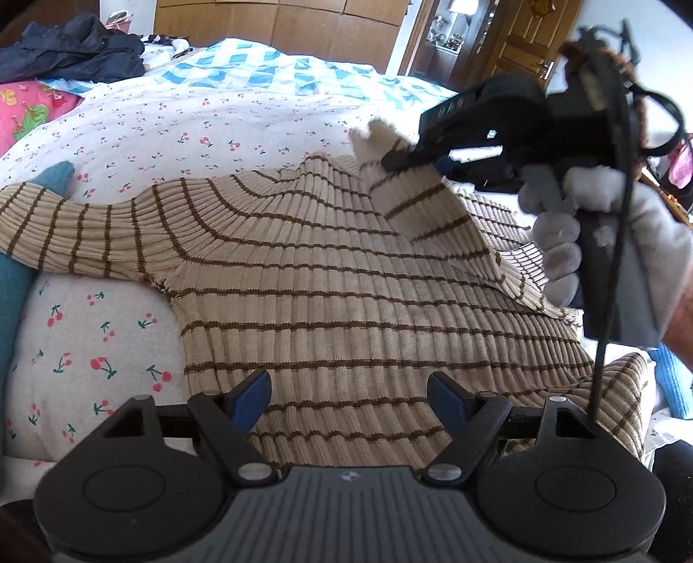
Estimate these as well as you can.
Prompt: i need the depth for the beige sweater at (329,277)
Use inches. A rough figure will do. Leave out the unit.
Response: 9

Prompt: Which sits further from the lens, the white cherry-print sheet at (143,125) or the surface at (412,101)?
Response: surface at (412,101)

Prompt: how far is it the surface at (444,178) to the white cherry-print sheet at (143,125)
Use inches. A rough figure will do. Leave out the unit.
Response: 17

Prompt: How distant is the beige sweater at (329,277) from the surface at (576,486) (inches)? A rough figure will do. Leave out the unit.
Response: 8

Prompt: In this picture, how far from the camera is the surface at (495,331) (inches)? A rough figure will do. Leave out the unit.
Response: 10

Prompt: I'd like the distance from the camera to the surface at (444,178). Use inches. A rough figure will do. Leave out the unit.
Response: 9

Prompt: Checking: how far is the surface at (529,286) from the surface at (412,101) (inches)? A rough figure will do. Leave out the unit.
Response: 27

